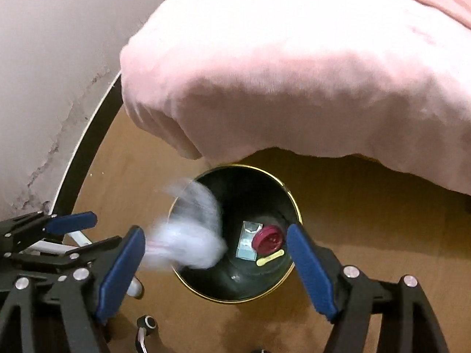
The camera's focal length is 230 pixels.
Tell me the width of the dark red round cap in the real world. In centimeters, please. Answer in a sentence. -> The dark red round cap is roughly 7.6 centimeters across.
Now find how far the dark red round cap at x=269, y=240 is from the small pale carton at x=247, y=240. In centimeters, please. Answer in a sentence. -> The small pale carton and the dark red round cap sit about 5.4 centimeters from each other.
